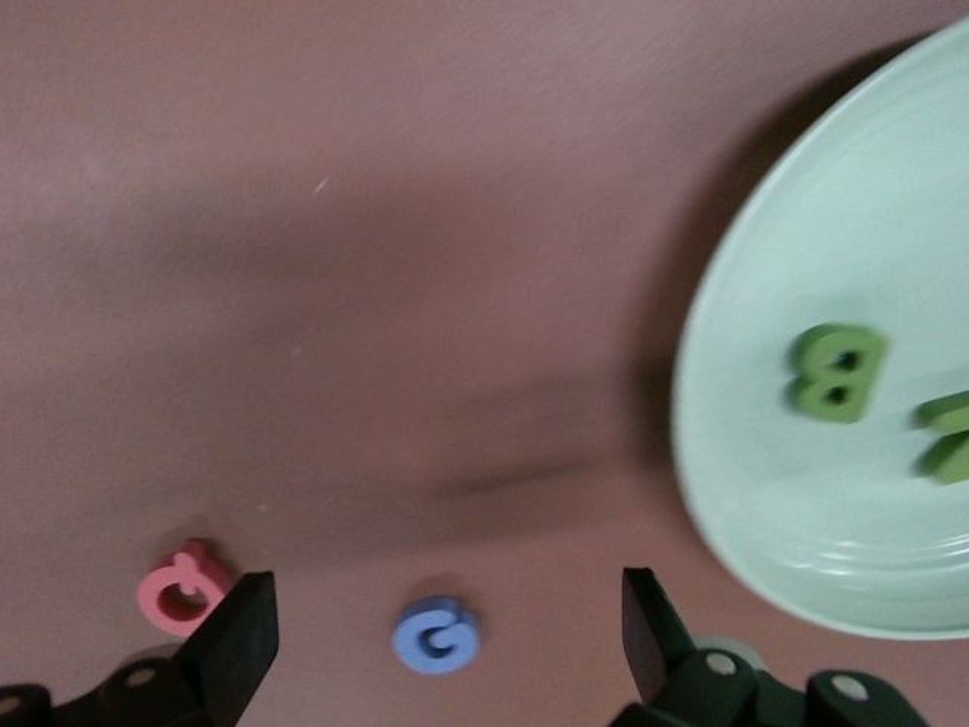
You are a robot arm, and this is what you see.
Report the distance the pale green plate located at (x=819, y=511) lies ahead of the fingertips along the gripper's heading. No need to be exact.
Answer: Close to 4cm.
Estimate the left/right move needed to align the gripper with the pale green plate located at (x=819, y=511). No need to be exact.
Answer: Roughly 13cm right for the pale green plate located at (x=819, y=511).
